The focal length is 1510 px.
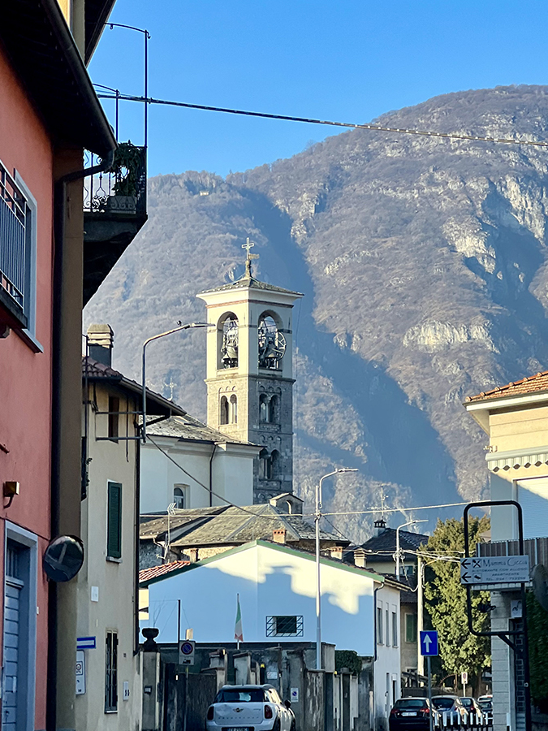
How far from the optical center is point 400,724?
5542 cm

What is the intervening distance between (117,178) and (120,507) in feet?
42.4

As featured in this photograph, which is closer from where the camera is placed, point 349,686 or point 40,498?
point 40,498

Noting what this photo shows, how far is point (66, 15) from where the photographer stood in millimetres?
18840

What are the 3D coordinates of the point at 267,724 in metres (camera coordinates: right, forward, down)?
(-0.15, 35.53, 8.43)

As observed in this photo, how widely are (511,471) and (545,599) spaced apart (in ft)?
64.4

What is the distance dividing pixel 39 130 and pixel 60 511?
460 cm

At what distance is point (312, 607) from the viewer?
64.3 m

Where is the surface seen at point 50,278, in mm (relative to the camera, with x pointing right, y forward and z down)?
(-2671, 18150, -1044)

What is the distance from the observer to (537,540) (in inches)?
1462

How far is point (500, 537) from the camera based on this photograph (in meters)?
40.1

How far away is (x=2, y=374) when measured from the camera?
616 inches

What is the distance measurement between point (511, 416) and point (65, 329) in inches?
897

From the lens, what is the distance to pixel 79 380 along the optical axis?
61.4 feet

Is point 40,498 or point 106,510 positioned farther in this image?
point 106,510

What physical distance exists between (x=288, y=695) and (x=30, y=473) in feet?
109

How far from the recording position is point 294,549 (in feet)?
214

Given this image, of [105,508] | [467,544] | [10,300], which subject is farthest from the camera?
[105,508]

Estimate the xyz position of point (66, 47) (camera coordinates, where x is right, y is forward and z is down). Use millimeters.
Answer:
(-2233, 16361, -3429)

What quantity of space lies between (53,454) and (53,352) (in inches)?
48.6

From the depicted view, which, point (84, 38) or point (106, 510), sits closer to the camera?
point (84, 38)

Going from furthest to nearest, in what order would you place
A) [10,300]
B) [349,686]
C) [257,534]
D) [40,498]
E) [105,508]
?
[257,534] → [349,686] → [105,508] → [40,498] → [10,300]

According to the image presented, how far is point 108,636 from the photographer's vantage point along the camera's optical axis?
105ft
